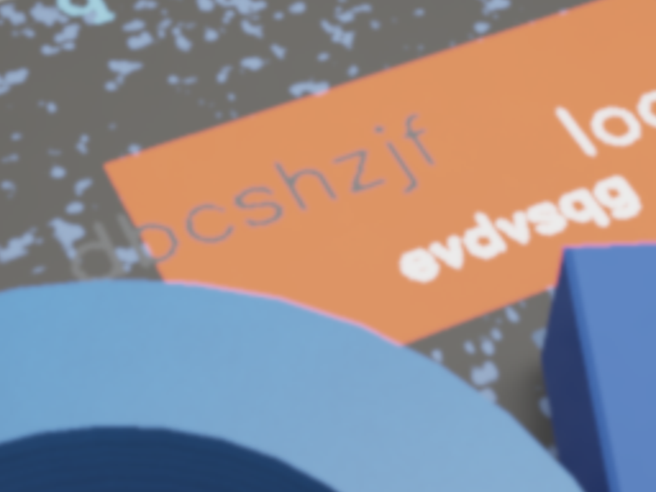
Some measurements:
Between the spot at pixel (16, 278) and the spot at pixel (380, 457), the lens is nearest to the spot at pixel (380, 457).
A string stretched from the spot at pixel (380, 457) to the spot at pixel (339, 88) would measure 113mm.
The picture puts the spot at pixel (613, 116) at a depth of 272mm.
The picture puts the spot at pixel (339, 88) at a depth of 276mm.
